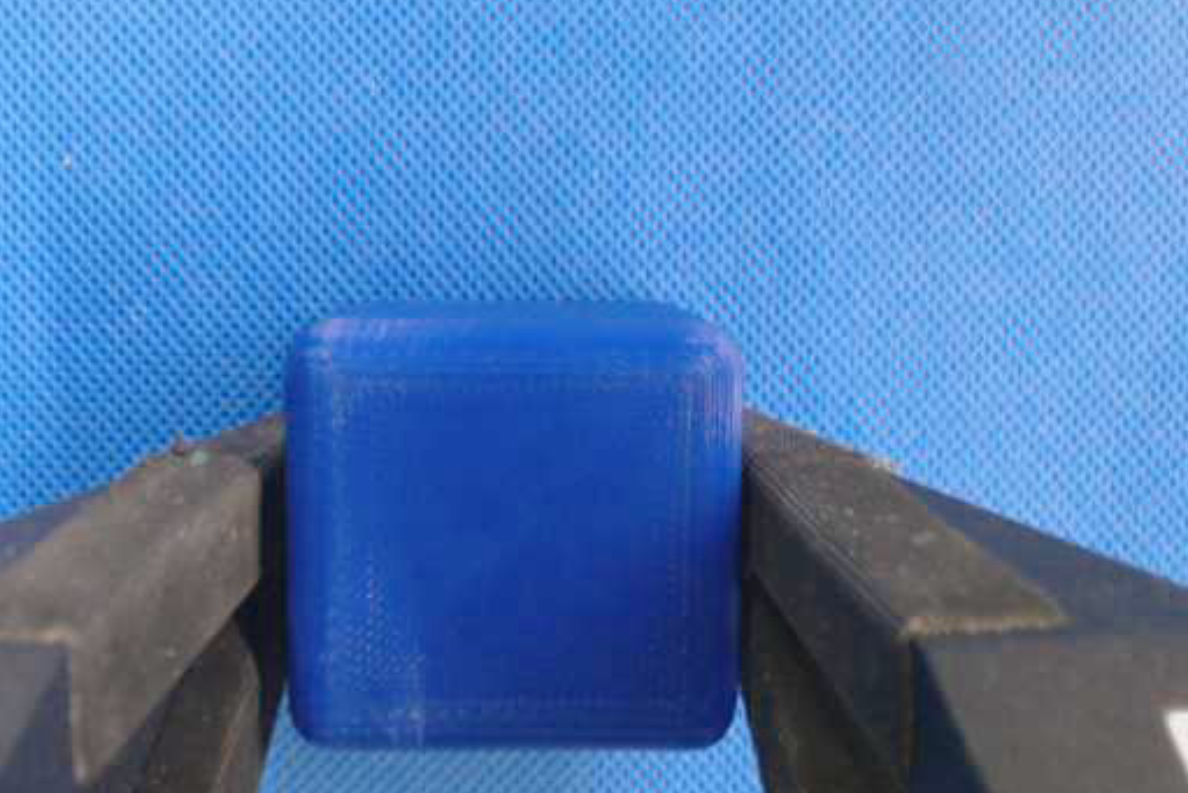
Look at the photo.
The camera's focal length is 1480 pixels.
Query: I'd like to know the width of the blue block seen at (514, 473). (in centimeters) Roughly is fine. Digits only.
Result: 4
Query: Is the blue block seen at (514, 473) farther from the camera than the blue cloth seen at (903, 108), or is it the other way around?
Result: blue cloth
